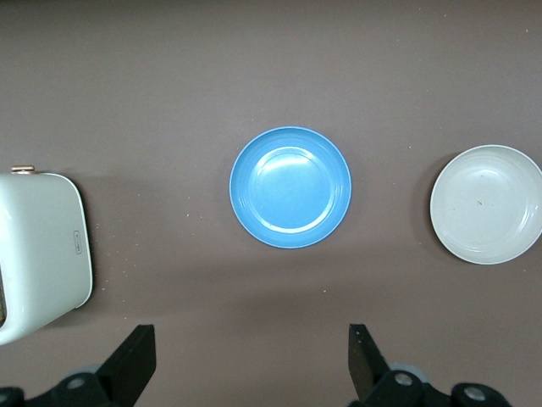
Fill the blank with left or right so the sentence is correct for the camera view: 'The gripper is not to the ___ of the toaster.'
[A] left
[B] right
[A] left
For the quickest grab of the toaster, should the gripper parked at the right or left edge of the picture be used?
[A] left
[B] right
[A] left
